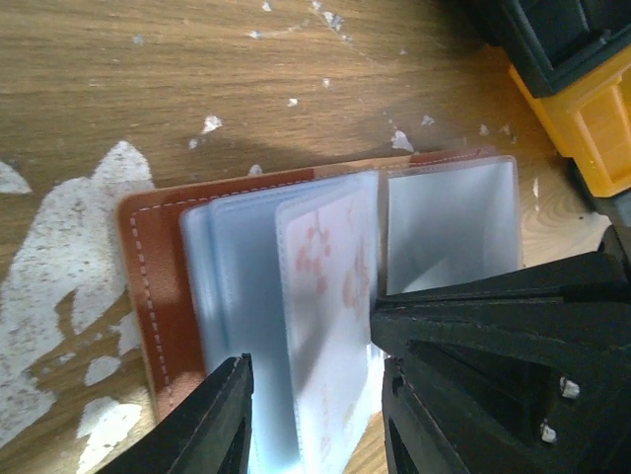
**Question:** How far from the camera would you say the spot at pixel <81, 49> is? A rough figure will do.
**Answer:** 8 cm

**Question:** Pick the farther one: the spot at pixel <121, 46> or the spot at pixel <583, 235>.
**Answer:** the spot at pixel <583, 235>

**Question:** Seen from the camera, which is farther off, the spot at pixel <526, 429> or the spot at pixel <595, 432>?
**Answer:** the spot at pixel <526, 429>

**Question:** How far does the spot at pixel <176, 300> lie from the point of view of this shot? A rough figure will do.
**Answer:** 10 cm

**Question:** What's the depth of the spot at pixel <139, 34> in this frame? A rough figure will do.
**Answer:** 9 cm

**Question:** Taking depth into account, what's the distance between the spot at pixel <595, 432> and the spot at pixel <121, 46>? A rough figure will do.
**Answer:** 14 cm

